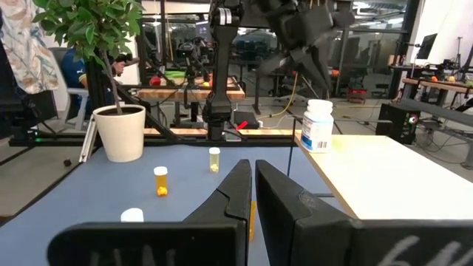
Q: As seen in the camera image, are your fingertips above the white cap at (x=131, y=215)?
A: yes
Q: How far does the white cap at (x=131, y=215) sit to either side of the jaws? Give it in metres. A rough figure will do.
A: left: 0.17 m
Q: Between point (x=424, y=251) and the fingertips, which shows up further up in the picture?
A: the fingertips
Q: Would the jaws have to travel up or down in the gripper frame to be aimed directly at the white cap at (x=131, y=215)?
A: down
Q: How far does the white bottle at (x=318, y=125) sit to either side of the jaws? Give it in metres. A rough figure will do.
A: right: 0.13 m
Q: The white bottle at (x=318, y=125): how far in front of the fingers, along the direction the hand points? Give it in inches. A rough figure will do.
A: 12 in
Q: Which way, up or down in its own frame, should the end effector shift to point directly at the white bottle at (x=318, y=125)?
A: down
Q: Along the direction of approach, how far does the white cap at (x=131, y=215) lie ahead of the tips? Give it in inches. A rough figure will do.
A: 8 in
